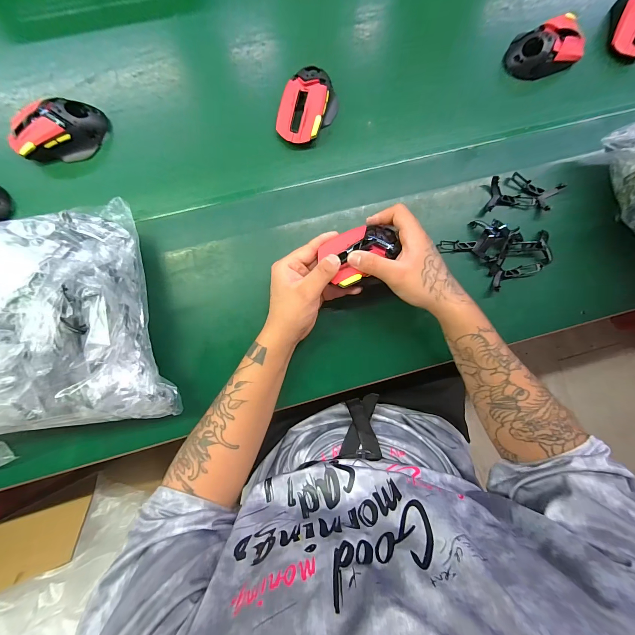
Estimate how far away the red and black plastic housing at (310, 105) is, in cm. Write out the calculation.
Endpoints: (307, 66), (307, 144)
Real span ≈ 11.0 cm
Apparent span = 144 - 66 = 78 px
Focal length ≈ 300 px
Distance from the camera = focal length × real span / apparent span = 300 × 11.0 / 78 = 42.3 cm
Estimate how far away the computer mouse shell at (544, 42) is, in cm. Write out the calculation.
Endpoints: (503, 66), (583, 34)
Real span ≈ 12.8 cm
Apparent span = √((583 - 503)² + (66 - 34)²) = 86 px
Distance from the camera = focal length × real span / apparent span = 300 × 12.8 / 86 = 44.7 cm
